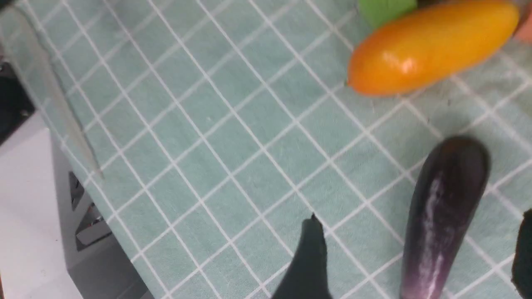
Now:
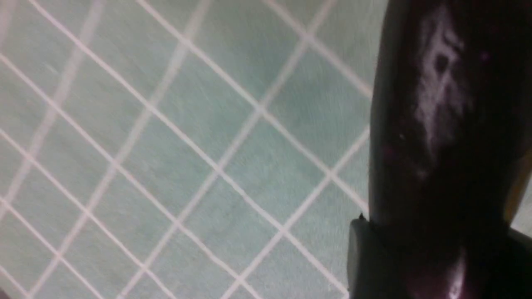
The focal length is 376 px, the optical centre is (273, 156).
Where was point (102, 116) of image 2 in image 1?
[229, 151]
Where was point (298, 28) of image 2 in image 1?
[363, 125]
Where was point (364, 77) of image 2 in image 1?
[397, 161]
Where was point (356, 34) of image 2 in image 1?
[396, 135]
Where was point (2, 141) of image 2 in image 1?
[156, 153]
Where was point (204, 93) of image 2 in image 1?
[298, 150]
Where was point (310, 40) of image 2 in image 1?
[369, 133]
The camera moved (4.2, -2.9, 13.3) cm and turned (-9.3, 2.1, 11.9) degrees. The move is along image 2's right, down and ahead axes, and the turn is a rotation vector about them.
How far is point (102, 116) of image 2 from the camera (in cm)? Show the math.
Match in image 1: (229, 151)
Lens distortion: small
With the camera's turn undone = (229, 151) rotated by (9.3, -2.1, -11.9) degrees = (208, 100)
Disparity in x = 208 - 102 = 106 px
Pixels from centre = 208 - 273 = -65 px
Depth = (focal length · move right - pixels from centre · move ahead) / disparity = (376 · 4.2 - (-65) · 13.3) / 106 = (1579.2 - (-864.5)) / 106 = 2443.7 / 106 = 23.1 cm
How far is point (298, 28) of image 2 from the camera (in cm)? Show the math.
Match in image 1: (363, 125)
Lens distortion: small
With the camera's turn undone = (363, 125) rotated by (9.3, -2.1, -11.9) degrees = (336, 46)
Disparity in x = 336 - 298 = 38 px
Pixels from centre = 336 - 273 = 63 px
Depth = (focal length · move right - pixels from centre · move ahead) / disparity = (376 · 4.2 - 63 · 13.3) / 38 = (1579.2 - 837.9) / 38 = 741.3 / 38 = 19.5 cm
